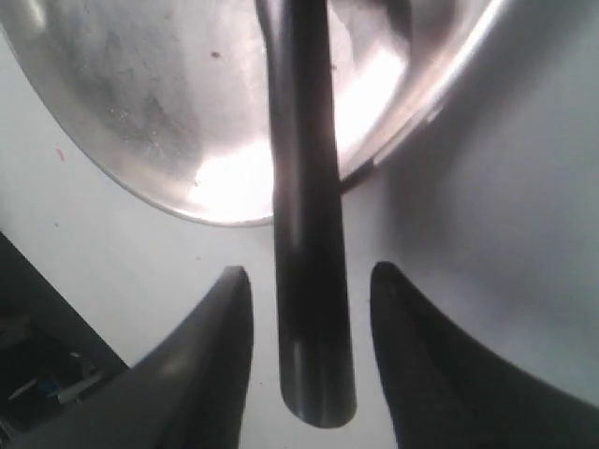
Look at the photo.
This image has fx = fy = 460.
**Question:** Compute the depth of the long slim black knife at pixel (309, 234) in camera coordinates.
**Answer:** About 10.7 centimetres from the camera.

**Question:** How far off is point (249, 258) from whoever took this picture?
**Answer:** Maybe 18.3 centimetres.

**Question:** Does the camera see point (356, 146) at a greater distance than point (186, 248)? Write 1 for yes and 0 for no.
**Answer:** 0

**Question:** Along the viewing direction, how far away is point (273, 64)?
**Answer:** Close to 10.7 centimetres.

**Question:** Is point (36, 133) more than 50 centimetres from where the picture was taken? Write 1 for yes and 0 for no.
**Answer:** 0

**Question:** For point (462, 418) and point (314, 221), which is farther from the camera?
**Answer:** Farther: point (314, 221)

